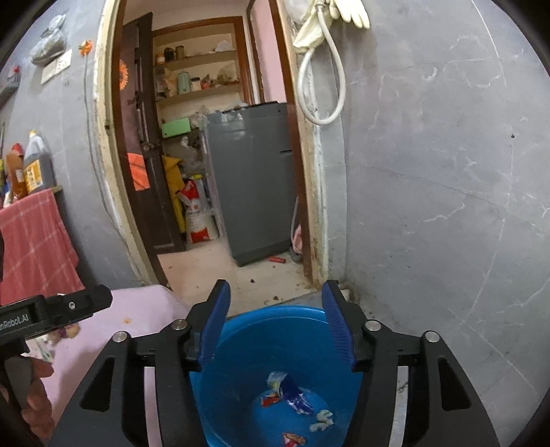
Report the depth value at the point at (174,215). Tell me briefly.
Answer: The camera sees the point at (174,215) at a depth of 1.43 m.
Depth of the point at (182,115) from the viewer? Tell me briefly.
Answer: Measured from the camera, the point at (182,115) is 1.57 m away.
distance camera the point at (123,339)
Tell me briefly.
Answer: The range from the camera to the point at (123,339) is 0.06 m.
